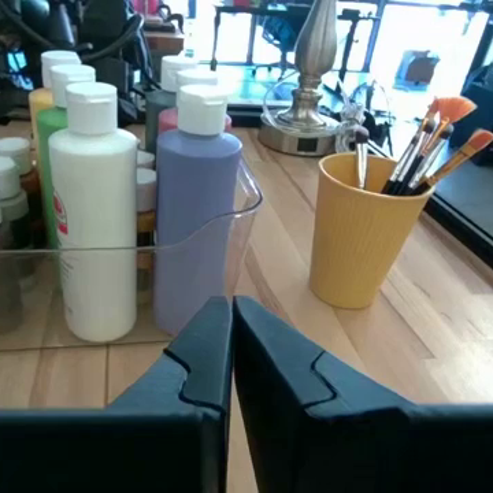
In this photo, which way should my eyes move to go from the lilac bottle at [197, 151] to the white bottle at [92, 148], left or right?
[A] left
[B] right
[A] left
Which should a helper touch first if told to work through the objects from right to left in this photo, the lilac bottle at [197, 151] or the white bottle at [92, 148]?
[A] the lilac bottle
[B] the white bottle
[A] the lilac bottle
